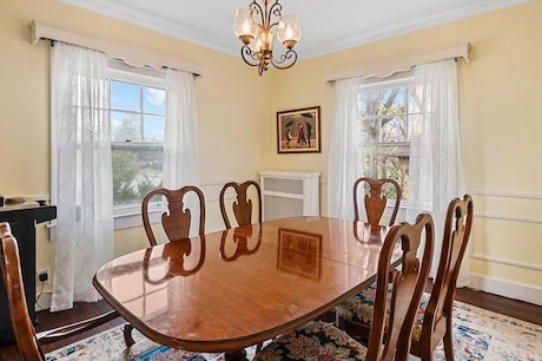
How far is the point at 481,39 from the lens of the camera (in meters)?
2.80

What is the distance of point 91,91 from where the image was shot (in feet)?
8.83

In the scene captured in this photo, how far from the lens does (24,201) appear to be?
7.83ft

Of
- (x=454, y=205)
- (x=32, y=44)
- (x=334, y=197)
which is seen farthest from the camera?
(x=334, y=197)

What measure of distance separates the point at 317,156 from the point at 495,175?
1874 millimetres

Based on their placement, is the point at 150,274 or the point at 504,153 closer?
the point at 150,274

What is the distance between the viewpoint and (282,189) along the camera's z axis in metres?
4.09

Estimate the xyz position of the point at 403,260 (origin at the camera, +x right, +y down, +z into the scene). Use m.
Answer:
(0.39, 0.23, 0.95)

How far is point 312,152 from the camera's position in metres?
4.08

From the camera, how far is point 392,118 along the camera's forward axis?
340cm

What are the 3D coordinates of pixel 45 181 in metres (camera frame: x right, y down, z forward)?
(-1.81, 0.00, 2.60)

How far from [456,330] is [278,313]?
6.14 ft

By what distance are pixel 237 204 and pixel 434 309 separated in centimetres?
146

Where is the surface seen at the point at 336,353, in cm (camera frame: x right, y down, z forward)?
(26, 67, 131)

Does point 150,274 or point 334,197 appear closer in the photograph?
point 150,274

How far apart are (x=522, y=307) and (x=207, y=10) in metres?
3.68

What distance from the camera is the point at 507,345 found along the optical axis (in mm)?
2138

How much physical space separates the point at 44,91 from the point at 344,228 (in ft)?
8.45

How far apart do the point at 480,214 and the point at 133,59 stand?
11.5 feet

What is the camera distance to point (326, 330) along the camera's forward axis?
1.45 metres

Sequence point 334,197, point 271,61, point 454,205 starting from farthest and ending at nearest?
point 334,197 → point 271,61 → point 454,205

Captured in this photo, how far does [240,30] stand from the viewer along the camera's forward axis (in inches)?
68.7

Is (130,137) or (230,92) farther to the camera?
(230,92)
